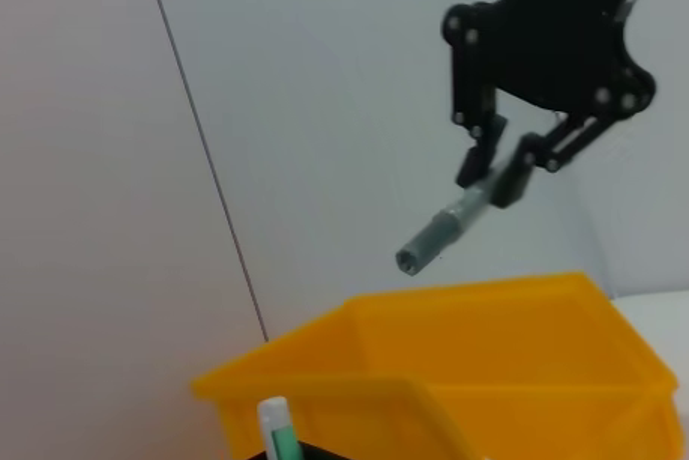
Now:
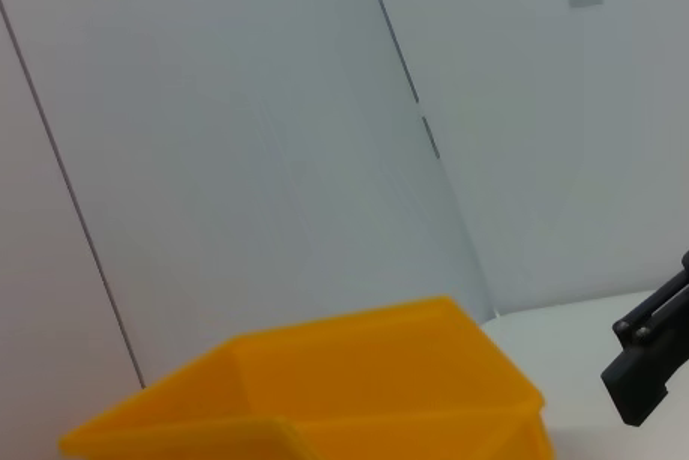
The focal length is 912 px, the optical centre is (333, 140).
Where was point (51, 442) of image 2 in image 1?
[181, 384]
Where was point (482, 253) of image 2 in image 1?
[605, 232]
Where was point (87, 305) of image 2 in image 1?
[218, 256]
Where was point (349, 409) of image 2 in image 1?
[470, 376]
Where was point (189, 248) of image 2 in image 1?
[315, 208]
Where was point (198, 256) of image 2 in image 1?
[323, 216]
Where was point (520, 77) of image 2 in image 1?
[657, 53]
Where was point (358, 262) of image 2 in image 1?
[477, 233]
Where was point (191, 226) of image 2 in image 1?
[317, 186]
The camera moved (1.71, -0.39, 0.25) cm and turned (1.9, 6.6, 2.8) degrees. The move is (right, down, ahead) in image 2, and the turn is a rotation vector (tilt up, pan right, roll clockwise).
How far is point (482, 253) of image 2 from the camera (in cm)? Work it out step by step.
Match in image 1: (605, 232)
Lens distortion: small
Without the rotation = (605, 232) rotated by (-1.9, -6.6, -2.8) degrees = (499, 249)
Shift in x = 499 - 482 = 17 px
Pixels from centre = 499 - 333 = 166 px
Depth = (focal length × move right - pixels from centre × move ahead) / shift = (912 × 1.71 - 166 × 0.25) / 17 = (1559.52 - 41.5) / 17 = 1518.02 / 17 = 89.3 cm
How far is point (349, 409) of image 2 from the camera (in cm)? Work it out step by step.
Match in image 1: (470, 376)
Lens distortion: small
Without the rotation = (470, 376) rotated by (-1.9, -6.6, -2.8) degrees = (377, 401)
Shift in x = 377 - 349 = 28 px
Pixels from centre = 377 - 333 = 44 px
Depth = (focal length × move right - pixels from centre × move ahead) / shift = (912 × 1.71 - 44 × 0.25) / 28 = (1559.52 - 11) / 28 = 1548.52 / 28 = 55.3 cm
